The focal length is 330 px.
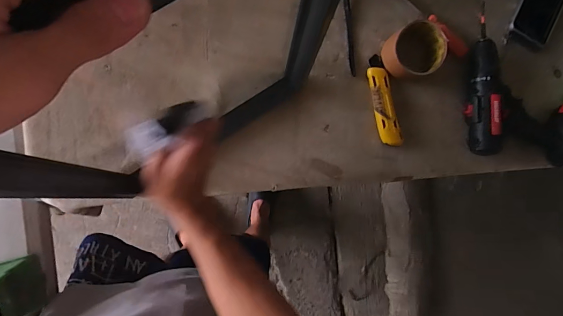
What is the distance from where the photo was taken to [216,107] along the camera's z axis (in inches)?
19.06

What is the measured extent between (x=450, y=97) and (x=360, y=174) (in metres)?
0.20

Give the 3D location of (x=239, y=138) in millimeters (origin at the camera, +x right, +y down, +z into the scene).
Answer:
(-63, -29, 502)

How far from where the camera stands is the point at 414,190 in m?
1.34

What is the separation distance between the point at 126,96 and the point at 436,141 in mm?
499

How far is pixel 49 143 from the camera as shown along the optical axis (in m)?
0.47

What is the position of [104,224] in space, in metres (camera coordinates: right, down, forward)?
(-0.634, 0.237, 1.183)

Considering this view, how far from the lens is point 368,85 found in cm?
53.0

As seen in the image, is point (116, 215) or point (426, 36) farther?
point (116, 215)

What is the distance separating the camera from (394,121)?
20.78 inches

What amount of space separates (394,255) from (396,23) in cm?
107.0

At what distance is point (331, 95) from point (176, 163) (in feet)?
0.92

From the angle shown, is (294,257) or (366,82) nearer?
(366,82)

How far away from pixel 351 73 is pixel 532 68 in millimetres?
320

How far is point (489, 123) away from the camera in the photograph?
1.706 ft

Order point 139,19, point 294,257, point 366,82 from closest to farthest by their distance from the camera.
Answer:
point 139,19 → point 366,82 → point 294,257

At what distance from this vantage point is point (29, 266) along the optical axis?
0.46 m

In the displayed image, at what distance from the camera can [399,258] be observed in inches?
53.39

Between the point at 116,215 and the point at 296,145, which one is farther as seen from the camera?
the point at 116,215

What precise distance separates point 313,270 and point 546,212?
0.88 m

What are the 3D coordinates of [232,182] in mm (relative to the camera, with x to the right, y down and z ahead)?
(-75, 38, 508)

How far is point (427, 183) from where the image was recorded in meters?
1.36

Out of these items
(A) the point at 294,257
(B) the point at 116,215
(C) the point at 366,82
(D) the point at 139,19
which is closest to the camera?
(D) the point at 139,19
